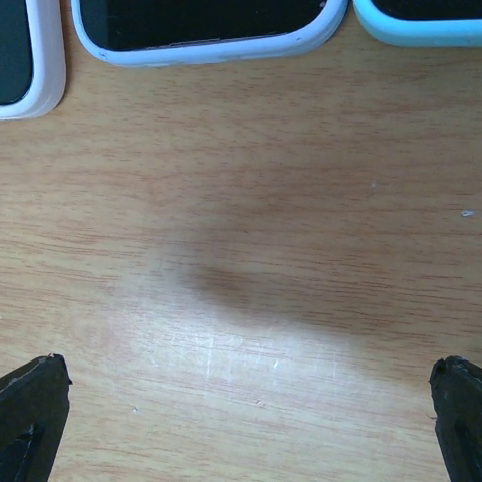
the white phone case at pixel (44,94) in-plane fingertip correction:
6 cm left, then 6 cm up.
gripper advance to level with the white phone case at pixel (44,94):
5 cm.
